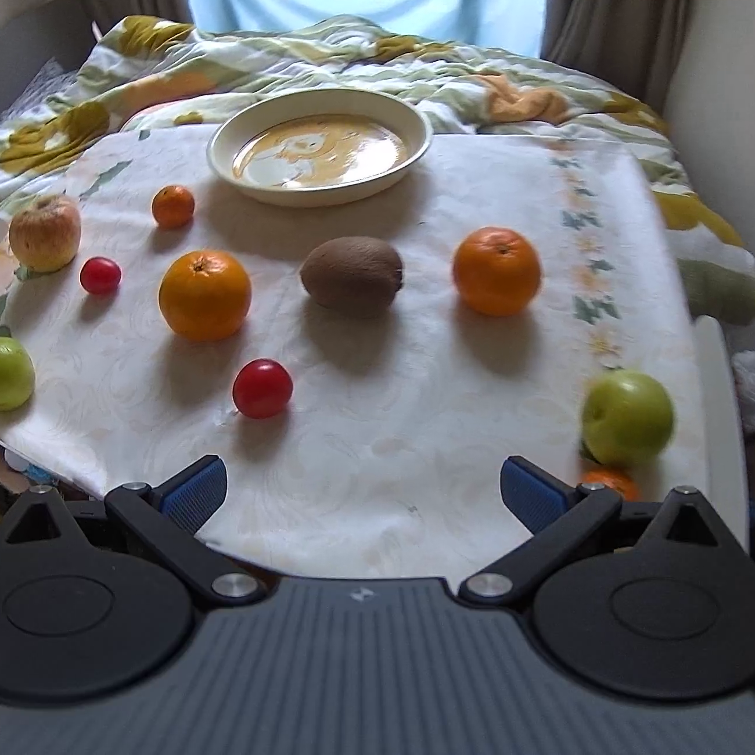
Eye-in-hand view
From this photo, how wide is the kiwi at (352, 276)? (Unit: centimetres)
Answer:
6.1 cm
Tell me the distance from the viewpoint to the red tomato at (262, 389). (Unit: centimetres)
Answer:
21.6 cm
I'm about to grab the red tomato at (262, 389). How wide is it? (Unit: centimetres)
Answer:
3.1 cm
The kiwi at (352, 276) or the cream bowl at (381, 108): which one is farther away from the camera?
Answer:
the cream bowl
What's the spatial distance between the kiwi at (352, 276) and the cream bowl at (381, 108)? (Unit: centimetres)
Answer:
24.3 cm
